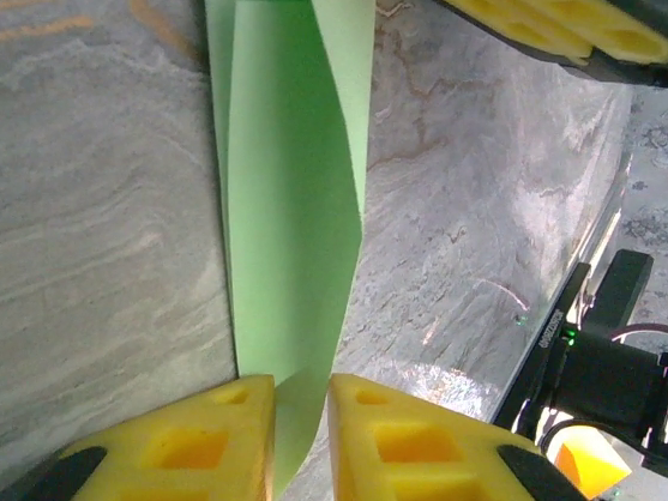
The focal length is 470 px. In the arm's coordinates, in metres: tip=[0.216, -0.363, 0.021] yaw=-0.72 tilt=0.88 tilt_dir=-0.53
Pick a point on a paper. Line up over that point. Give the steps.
Paper: pixel (290, 199)
Going straight down, the gripper lands at: (287, 394)
Gap right in the picture ≈ 0.003 m
Gap up in the picture ≈ 0.040 m
Picture right, in the arm's axes = (cos(yaw), sin(yaw)) = (cos(-0.72), sin(-0.72)) = (0.752, -0.659)
Picture up, in the arm's axes = (-sin(yaw), cos(yaw)) = (0.659, 0.752)
Move = gap right × picture right + gap up × picture up = 0.003 × (0.752, -0.659) + 0.040 × (0.659, 0.752) = (0.029, 0.028) m
Goal = tip + move = (0.216, -0.363) + (0.029, 0.028) = (0.245, -0.335) m
Length of the move = √(0.029² + 0.028²) = 0.040 m
Lined up already (within 0.02 m)? 0.040 ≥ 0.02, so no
